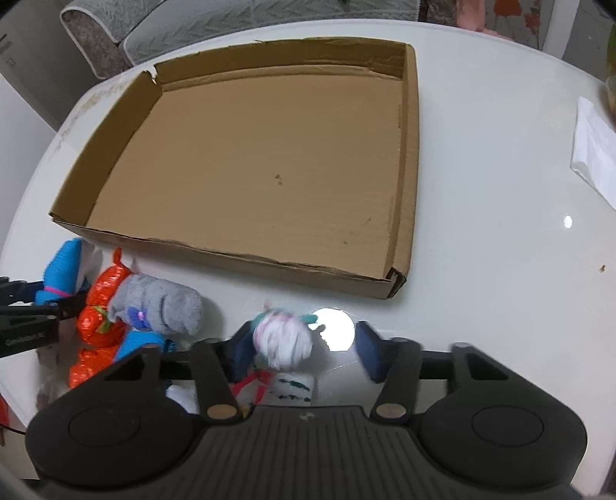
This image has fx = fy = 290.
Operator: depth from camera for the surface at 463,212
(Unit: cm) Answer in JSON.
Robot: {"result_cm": 16.2}
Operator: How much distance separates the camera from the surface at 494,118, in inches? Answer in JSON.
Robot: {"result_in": 6.9}
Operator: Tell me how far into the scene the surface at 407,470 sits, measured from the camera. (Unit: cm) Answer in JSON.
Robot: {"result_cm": 4.1}
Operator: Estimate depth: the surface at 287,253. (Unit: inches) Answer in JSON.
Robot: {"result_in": 6.8}
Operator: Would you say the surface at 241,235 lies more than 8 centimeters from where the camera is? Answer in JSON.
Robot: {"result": true}
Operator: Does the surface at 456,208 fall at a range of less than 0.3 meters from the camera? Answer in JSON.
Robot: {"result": true}
